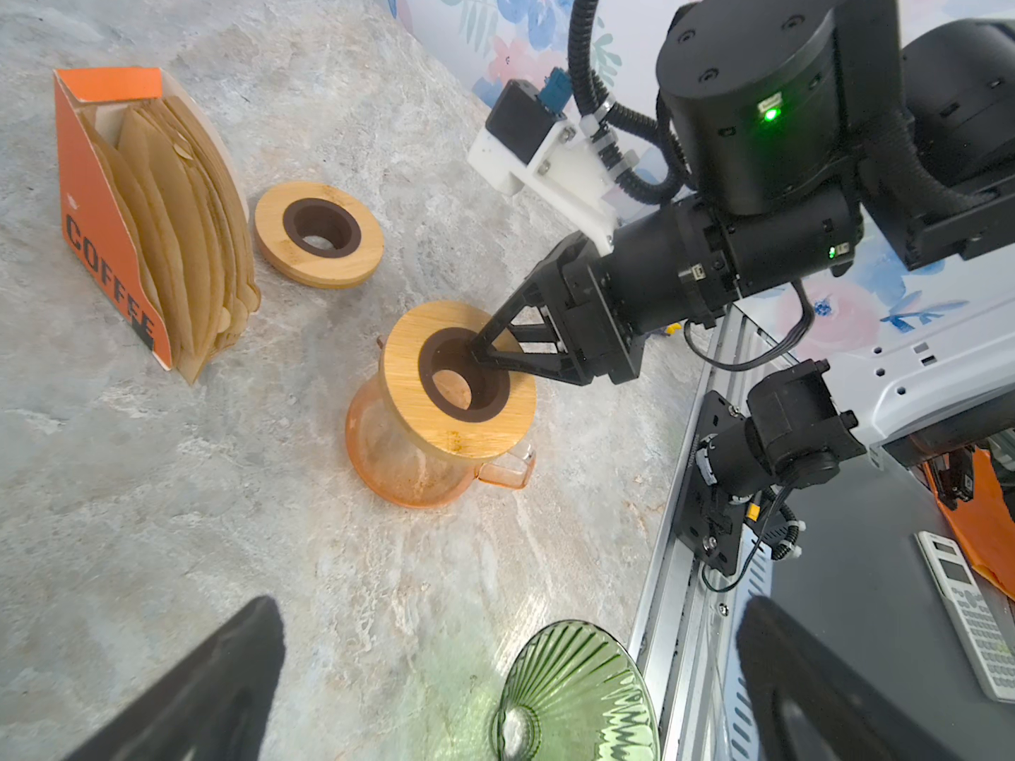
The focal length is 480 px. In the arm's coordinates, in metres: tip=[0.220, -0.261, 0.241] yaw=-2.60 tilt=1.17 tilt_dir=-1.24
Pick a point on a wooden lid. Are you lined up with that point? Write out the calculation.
Wooden lid: at (303, 209)
Spot straight below the gripper: (322, 700)
Offset right in the picture ≈ -0.092 m
Offset up in the picture ≈ 0.309 m
Picture right, in the arm's axes = (cos(yaw), sin(yaw)) = (cos(-2.60), sin(-2.60)) = (-0.857, -0.516)
Picture up, in the arm's axes = (-sin(yaw), cos(yaw)) = (0.516, -0.857)
Move = offset right × picture right + offset up × picture up = -0.092 × (-0.857, -0.516) + 0.309 × (0.516, -0.857) = (0.238, -0.217) m
Target = tip + move = (0.220, -0.261) + (0.238, -0.217) = (0.458, -0.478) m
Length of the move = √(0.238² + (-0.217)²) = 0.322 m
Lined up (within 0.02 m)? 0.322 ≥ 0.02, so no
